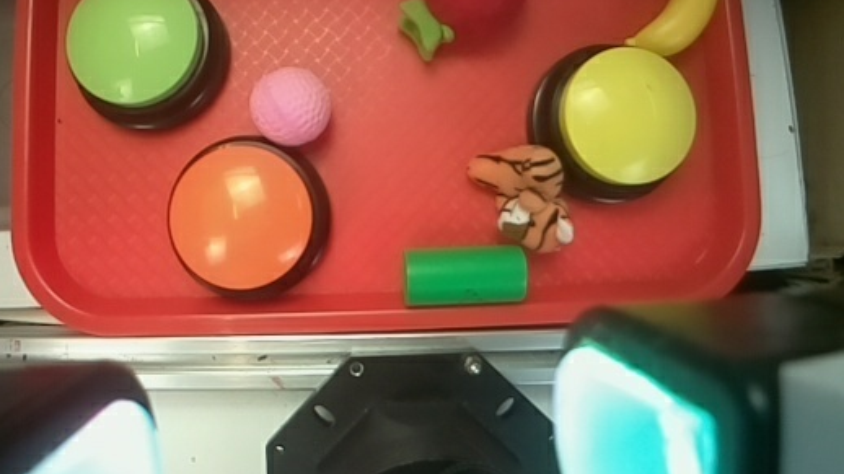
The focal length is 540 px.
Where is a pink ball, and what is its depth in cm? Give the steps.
Pixel: (290, 105)
Edge pixels: (250, 106), (329, 106)
Span in the image = 329 - 250 = 79 px
Actual span ~ 3.9 cm
Depth = focal length * actual span / span in the image = 540 * 3.9 / 79 = 26.7 cm
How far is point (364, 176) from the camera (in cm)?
29.3
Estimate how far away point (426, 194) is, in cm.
29.3
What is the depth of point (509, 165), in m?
0.275
